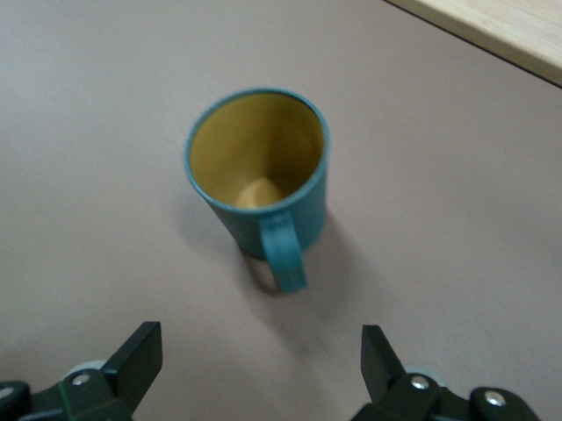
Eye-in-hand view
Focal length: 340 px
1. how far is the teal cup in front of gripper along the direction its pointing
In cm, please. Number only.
9
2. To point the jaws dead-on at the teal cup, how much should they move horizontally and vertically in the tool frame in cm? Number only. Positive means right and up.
[-1, +10]
